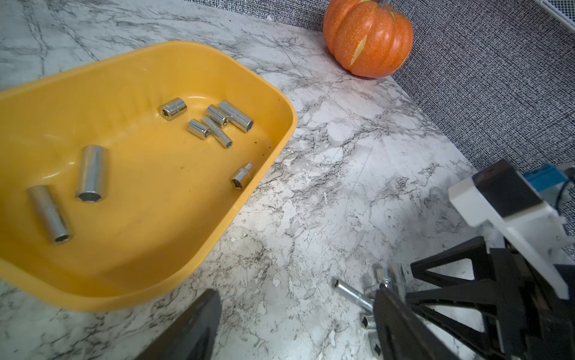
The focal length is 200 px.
> What is the separation between the fingertips and the storage box at (x=124, y=280) in mm? Roughly is fine.
135 millimeters.
